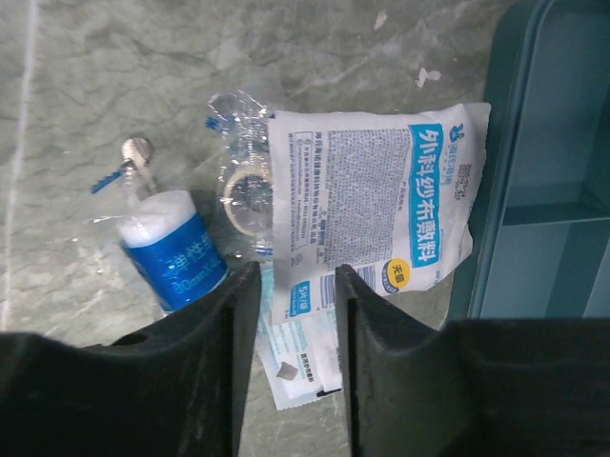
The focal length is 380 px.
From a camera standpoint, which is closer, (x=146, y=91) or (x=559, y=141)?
(x=146, y=91)

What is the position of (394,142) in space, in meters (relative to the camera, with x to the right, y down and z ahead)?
(0.033, -0.034, 0.151)

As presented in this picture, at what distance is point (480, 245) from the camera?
193mm

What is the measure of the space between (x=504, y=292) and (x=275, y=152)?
17.7 centimetres

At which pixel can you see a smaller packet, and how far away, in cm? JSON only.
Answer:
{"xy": [300, 357], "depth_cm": 21.1}

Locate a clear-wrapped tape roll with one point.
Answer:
(243, 186)

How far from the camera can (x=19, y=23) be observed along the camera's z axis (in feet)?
0.442

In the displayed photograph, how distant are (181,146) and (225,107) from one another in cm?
2.5

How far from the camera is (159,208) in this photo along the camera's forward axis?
0.140 meters

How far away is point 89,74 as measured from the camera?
0.145 m

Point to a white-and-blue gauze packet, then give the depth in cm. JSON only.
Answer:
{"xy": [372, 190], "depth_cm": 15.7}

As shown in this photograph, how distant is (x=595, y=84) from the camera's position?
0.187 m

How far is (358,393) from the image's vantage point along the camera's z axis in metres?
0.084

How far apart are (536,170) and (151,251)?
193 mm

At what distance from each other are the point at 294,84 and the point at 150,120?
6.2cm

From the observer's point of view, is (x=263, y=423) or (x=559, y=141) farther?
(x=263, y=423)

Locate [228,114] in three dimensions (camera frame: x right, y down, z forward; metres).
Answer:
(-0.036, -0.048, 0.161)

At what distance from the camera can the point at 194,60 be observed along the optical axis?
5.93 inches

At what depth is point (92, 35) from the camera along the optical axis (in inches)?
5.53

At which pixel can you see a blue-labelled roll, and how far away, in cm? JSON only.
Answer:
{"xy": [176, 252], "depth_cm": 14.1}

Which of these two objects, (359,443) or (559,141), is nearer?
(359,443)
